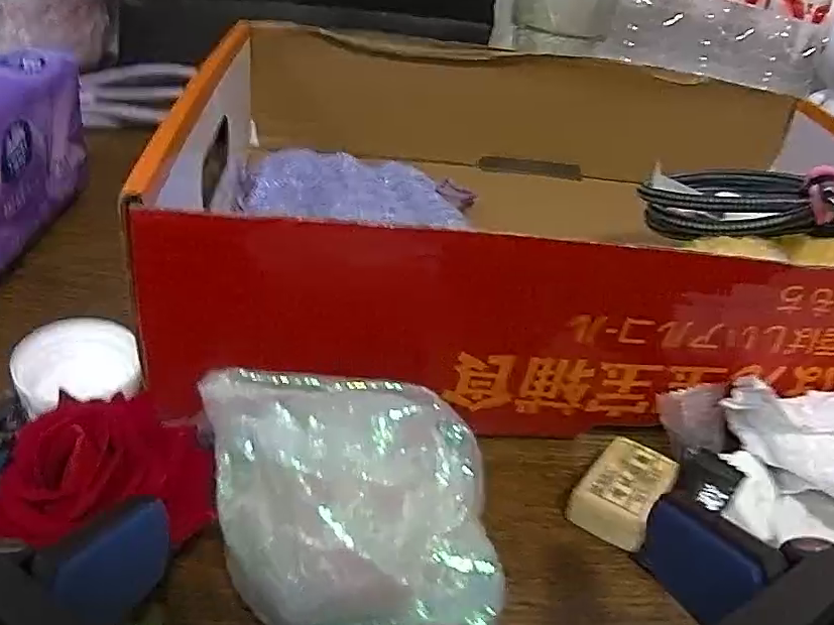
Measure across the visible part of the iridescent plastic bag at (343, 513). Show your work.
Physical size: about 4.8 cm
Edges: (223, 536), (481, 488)
Size in pixels = sqrt((481 - 223)^2 + (536 - 488)^2) = 262 px
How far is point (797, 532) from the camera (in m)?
0.188
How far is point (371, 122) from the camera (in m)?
0.388
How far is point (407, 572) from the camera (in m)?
0.125
